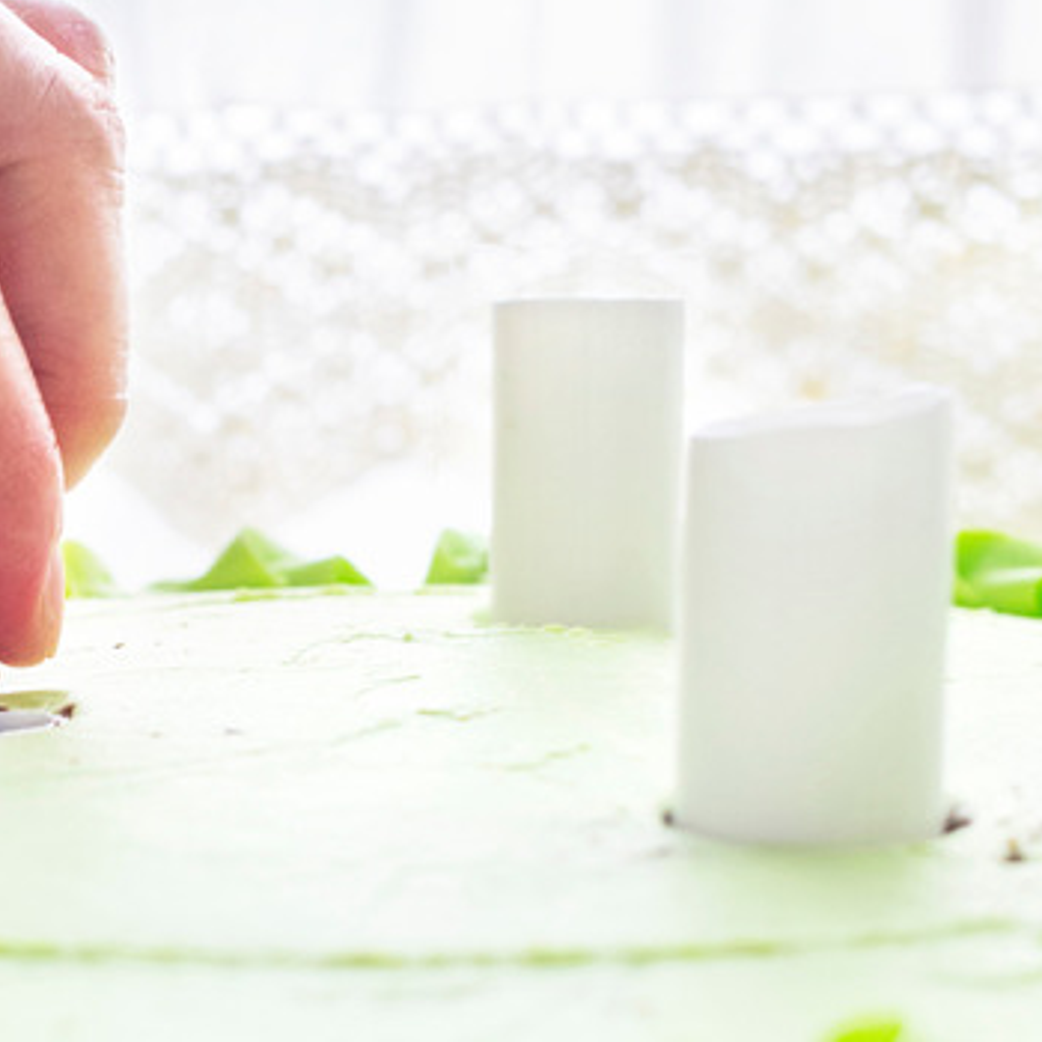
### Range to the white plastic cake dowel at [817, 626]?
about 301 millimeters

### Range to the green frosting swirl at [269, 570]?
about 497 millimeters

### Range to the surface at [817, 846]?
about 303 millimeters

### Range to the surface at [769, 808]?
about 302 millimeters

### Range to the surface at [641, 552]?
about 409 millimeters

